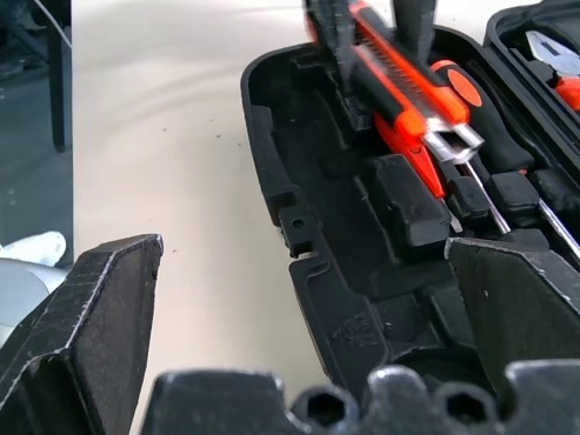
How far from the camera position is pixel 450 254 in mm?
106

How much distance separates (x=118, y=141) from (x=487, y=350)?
0.797 feet

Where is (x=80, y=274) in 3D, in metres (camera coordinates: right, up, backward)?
(-0.032, -0.009, -0.069)

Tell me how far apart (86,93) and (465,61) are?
0.236 metres

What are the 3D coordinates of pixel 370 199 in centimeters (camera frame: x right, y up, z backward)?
(3.9, 0.9, -23.2)

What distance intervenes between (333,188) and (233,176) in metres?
0.056

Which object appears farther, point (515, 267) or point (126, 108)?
point (126, 108)

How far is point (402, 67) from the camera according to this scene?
0.762 ft

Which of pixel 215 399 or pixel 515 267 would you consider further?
pixel 515 267

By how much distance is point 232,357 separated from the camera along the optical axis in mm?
193

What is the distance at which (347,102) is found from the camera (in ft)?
0.838

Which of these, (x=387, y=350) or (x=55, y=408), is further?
(x=387, y=350)

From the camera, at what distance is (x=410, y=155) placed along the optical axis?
0.229 metres

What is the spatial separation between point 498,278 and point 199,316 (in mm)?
148

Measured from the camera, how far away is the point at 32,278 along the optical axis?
0.377 meters

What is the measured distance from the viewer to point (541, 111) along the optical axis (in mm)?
244

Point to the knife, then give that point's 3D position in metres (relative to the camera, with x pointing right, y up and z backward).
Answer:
(398, 73), at (0.053, 0.071, -0.232)

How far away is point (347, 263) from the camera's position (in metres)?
0.210
